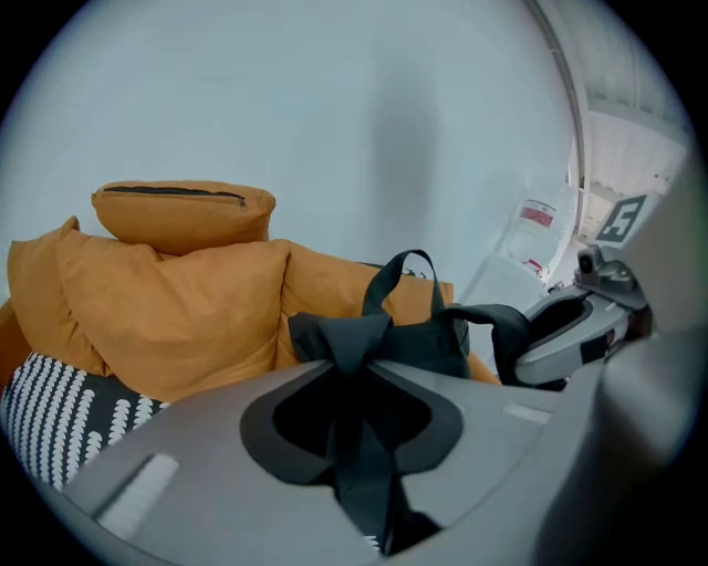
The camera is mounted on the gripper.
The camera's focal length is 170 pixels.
The scene depth at point (x=391, y=199) is 0.439 metres.
The scene depth at point (x=266, y=247) is 0.224 metres.
The scene depth at point (x=476, y=203) is 0.555 metres.
